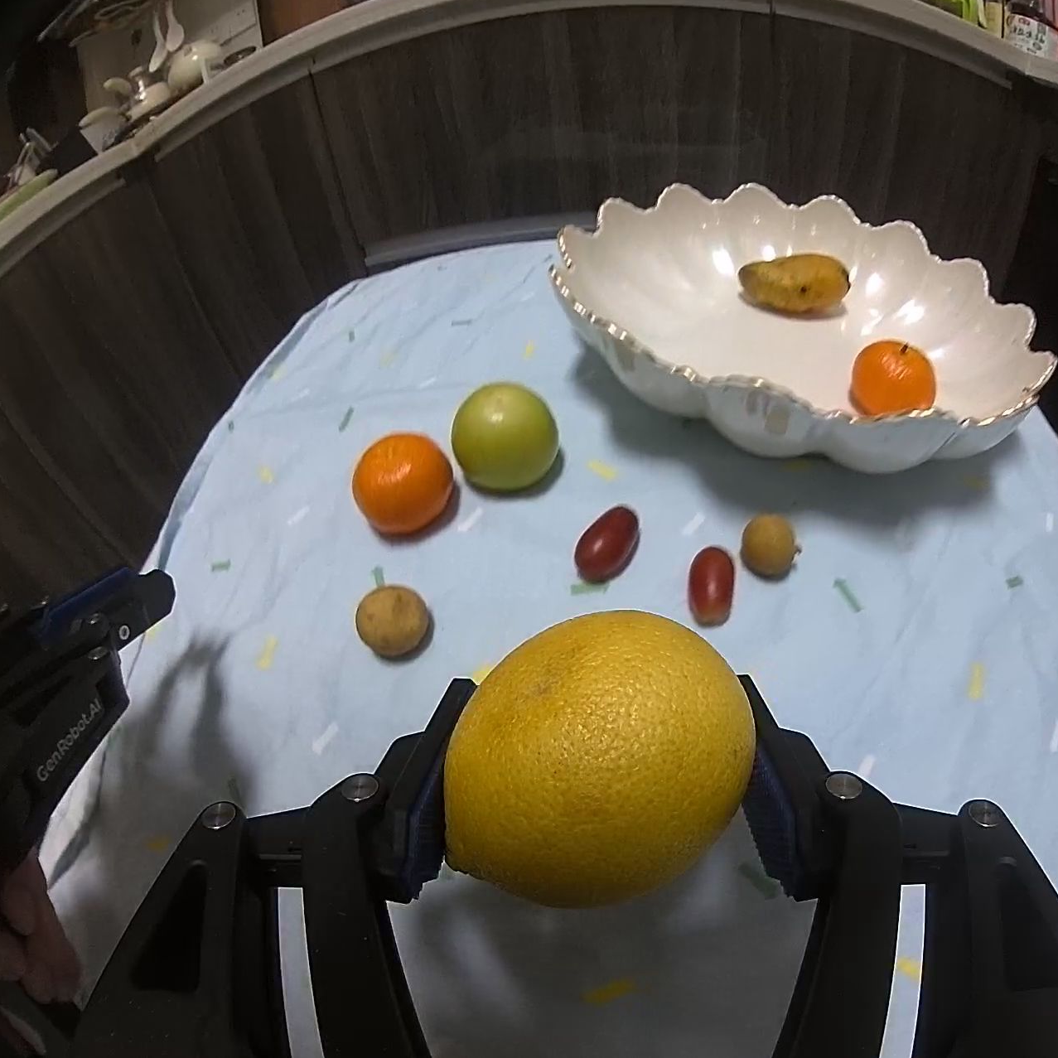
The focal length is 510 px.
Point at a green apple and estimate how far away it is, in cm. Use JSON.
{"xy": [502, 436], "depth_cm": 20.2}
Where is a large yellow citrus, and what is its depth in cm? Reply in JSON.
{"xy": [599, 761], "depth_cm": 7.1}
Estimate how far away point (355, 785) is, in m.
0.072
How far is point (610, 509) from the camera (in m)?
0.217
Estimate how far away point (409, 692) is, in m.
0.173
